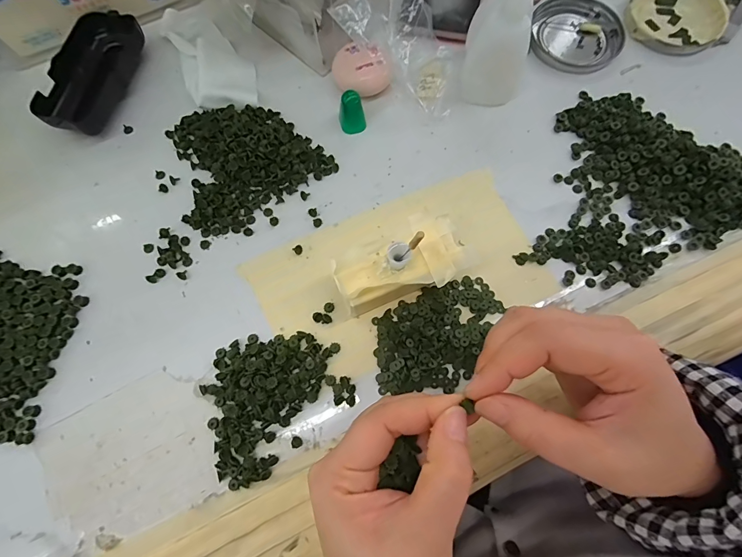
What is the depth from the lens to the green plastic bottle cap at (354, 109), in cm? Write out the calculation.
Opposite edges: (346, 90), (356, 133)
Physical size parallel to the image plane ≈ 3.5 cm
Size in the image = √((356 − 346)² + (133 − 90)²) = 44 px
Focal length ≈ 370 px
Distance = focal length × physical size ÷ size in the image = 370 × 3.5 ÷ 44 = 29.4 cm
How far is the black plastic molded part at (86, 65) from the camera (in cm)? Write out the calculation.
Opposite edges: (119, 12), (61, 128)
Physical size parallel to the image plane ≈ 10.7 cm
Size in the image = √((119 − 61)² + (128 − 12)²) = 130 px
Distance = focal length × physical size ÷ size in the image = 370 × 10.7 ÷ 130 = 30.5 cm
